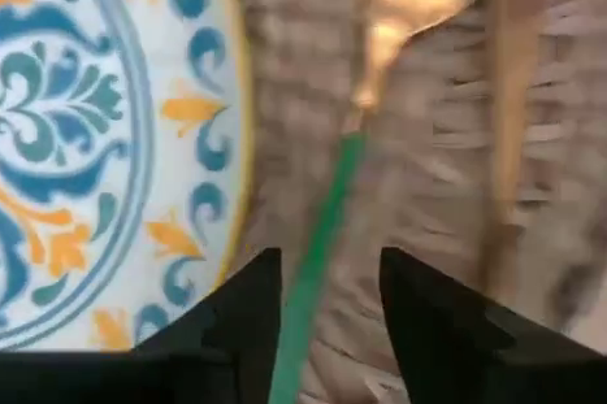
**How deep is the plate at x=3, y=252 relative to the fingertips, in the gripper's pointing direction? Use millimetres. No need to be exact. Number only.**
21

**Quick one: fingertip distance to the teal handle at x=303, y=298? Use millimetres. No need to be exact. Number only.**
32

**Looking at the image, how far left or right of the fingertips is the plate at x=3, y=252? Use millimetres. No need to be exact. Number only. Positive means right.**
-102

